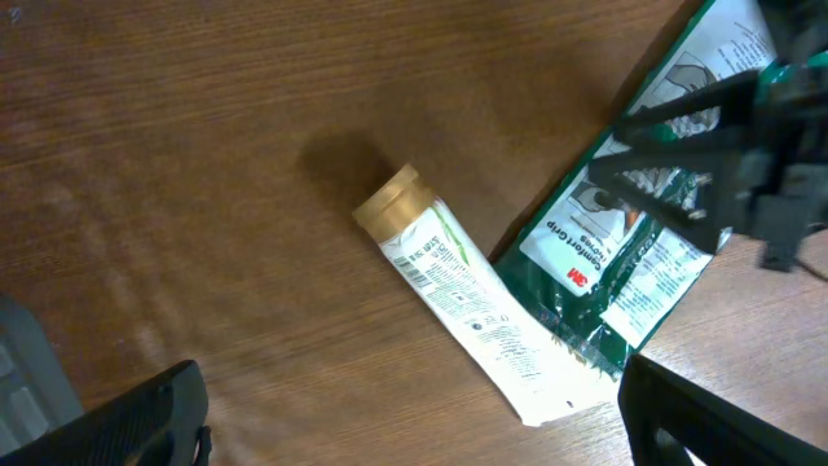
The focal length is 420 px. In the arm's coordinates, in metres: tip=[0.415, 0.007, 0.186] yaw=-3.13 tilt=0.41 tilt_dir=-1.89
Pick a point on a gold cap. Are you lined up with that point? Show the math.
Gold cap: pixel (404, 198)
Spot straight below the gripper: (374, 262)
Error right in the picture: about 0.014 m
Error up in the picture: about 0.043 m
Picture right, in the arm's axes = (cos(yaw), sin(yaw)) = (cos(-3.13), sin(-3.13)) = (-1.000, -0.012)
Picture up, in the arm's axes = (-sin(yaw), cos(yaw)) = (0.012, -1.000)
Move = error right * picture right + error up * picture up = 0.014 * (-1.000, -0.012) + 0.043 * (0.012, -1.000) = (-0.013, -0.043) m
New position = tip + move = (0.415, 0.007) + (-0.013, -0.043) = (0.402, -0.036) m
Distance to move = sqrt((-0.013)^2 + (-0.043)^2) = 0.045 m
Lined up (within 0.02 m)? 0.045 >= 0.02, so no
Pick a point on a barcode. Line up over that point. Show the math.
Barcode: pixel (409, 271)
Spot straight below the gripper: (374, 262)
Error right in the picture: about 0.019 m
Error up in the picture: about 0.000 m
Picture right, in the arm's axes = (cos(yaw), sin(yaw)) = (cos(-3.13), sin(-3.13)) = (-1.000, -0.012)
Picture up, in the arm's axes = (-sin(yaw), cos(yaw)) = (0.012, -1.000)
Move = error right * picture right + error up * picture up = 0.019 * (-1.000, -0.012) + 0.000 * (0.012, -1.000) = (-0.019, 0.000) m
New position = tip + move = (0.415, 0.007) + (-0.019, 0.000) = (0.396, 0.007) m
Distance to move = sqrt((-0.019)^2 + 0.000^2) = 0.019 m
Lined up to begin with (within 0.02 m)? 0.019 < 0.02, so yes
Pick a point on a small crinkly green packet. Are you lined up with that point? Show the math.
Small crinkly green packet: pixel (599, 269)
Spot straight below the gripper: (374, 262)
Error right in the picture: about 0.162 m
Error up in the picture: about -0.006 m
Picture right, in the arm's axes = (cos(yaw), sin(yaw)) = (cos(-3.13), sin(-3.13)) = (-1.000, -0.012)
Picture up, in the arm's axes = (-sin(yaw), cos(yaw)) = (0.012, -1.000)
Move = error right * picture right + error up * picture up = 0.162 * (-1.000, -0.012) + (-0.006) * (0.012, -1.000) = (-0.162, 0.004) m
New position = tip + move = (0.415, 0.007) + (-0.162, 0.004) = (0.253, 0.011) m
Distance to move = sqrt((-0.162)^2 + 0.004^2) = 0.162 m
Lined up (within 0.02 m)? 0.162 >= 0.02, so no
